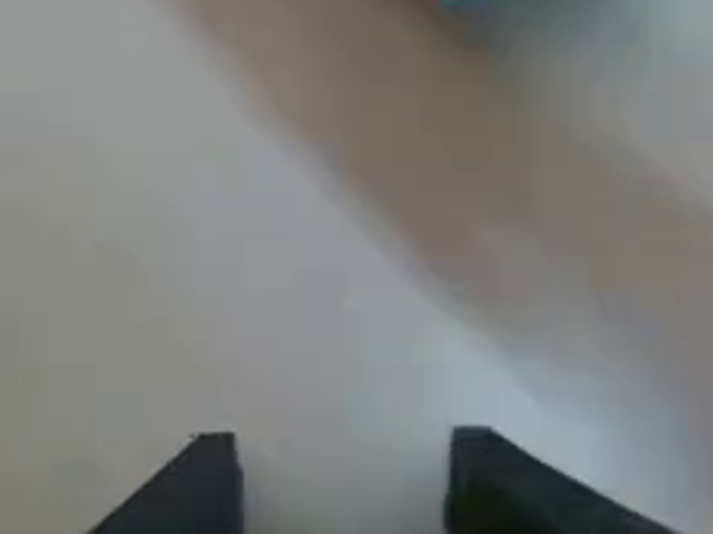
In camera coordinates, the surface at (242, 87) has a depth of 5.2 inches.
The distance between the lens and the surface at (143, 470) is 4.6 inches.
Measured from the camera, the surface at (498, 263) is 4.8 inches away.
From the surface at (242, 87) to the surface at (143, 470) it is 2.0 inches.
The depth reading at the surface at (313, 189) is 5.0 inches.
